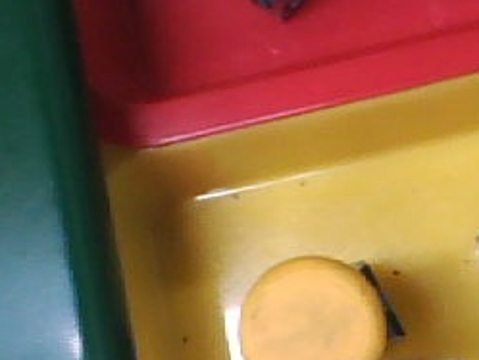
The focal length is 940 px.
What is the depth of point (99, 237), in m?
0.26
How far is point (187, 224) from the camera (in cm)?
32.0
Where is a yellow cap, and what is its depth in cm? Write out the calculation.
Pixel: (312, 312)
Endpoints: (241, 326), (379, 302)
Span in pixels = √((379 - 241)² + (326 - 302)²) = 140 px
True span ≈ 3.6 cm
Distance = focal length × true span / span in pixels = 940 × 3.6 / 140 = 24.2 cm
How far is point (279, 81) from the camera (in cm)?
29.0
